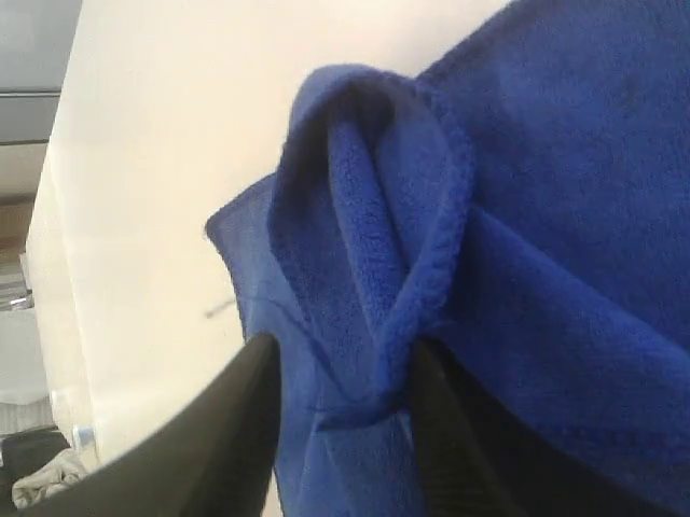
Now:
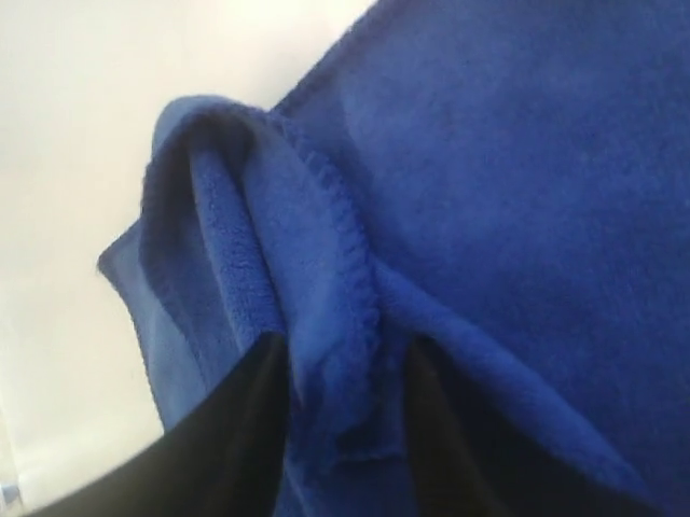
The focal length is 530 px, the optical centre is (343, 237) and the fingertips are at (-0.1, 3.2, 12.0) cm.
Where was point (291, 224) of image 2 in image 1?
[427, 200]
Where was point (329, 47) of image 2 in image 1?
[490, 16]
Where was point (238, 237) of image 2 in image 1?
[372, 208]
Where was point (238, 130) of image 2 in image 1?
[380, 102]
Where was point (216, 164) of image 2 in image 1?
[354, 135]
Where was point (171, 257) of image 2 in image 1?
[295, 224]
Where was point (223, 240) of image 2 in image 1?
[357, 210]
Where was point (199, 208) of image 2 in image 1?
[333, 178]
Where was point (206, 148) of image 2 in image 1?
[346, 118]
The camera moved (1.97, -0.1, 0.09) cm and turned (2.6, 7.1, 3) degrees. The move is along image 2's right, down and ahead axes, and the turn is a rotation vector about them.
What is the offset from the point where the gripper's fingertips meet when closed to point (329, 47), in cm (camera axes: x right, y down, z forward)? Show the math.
Same point in image 1: (490, 16)
Lens distortion: small
With the camera's turn undone = (490, 16) rotated by (-2.6, -7.1, -3) degrees = (409, 43)
Shift in x = 409 - 329 = 80 px
Pixels from centre = 409 - 343 = 66 px
Depth = (focal length · move right - pixels from centre · move ahead) / shift = (530 · 1.97 - 66 · 0.09) / 80 = (1044.1 - 5.94) / 80 = 1038.16 / 80 = 13.0 cm
Right of the camera = (x - centre x) · depth / focal length = (329 - 343) · 13.0 / 530 = -0.3 cm
Down from the camera = (y - centre y) · depth / focal length = (47 - 237) · 13.0 / 530 = -4.7 cm
Offset = (right, down, depth) - fingertips = (-0.3, -4.7, 13.0) - (-0.1, 3.2, 12.0) = (-0.2, -7.9, 1.0) cm
Between the fingers? no
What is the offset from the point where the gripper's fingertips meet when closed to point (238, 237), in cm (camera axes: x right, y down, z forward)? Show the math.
Same point in image 1: (372, 208)
Lens distortion: small
With the camera's turn undone = (372, 208) rotated by (-2.6, -7.1, -3) degrees = (305, 232)
Shift in x = 305 - 238 = 67 px
Pixels from centre = 305 - 343 = -38 px
Depth = (focal length · move right - pixels from centre · move ahead) / shift = (530 · 1.97 - (-38) · 0.09) / 67 = (1044.1 - (-3.42)) / 67 = 1047.52 / 67 = 15.6 cm
Right of the camera = (x - centre x) · depth / focal length = (238 - 343) · 15.6 / 530 = -3.1 cm
Down from the camera = (y - centre y) · depth / focal length = (237 - 237) · 15.6 / 530 = 0.0 cm
Offset = (right, down, depth) - fingertips = (-3.1, 0.0, 15.6) - (-0.1, 3.2, 12.0) = (-3.0, -3.2, 3.6) cm
Between the fingers? no
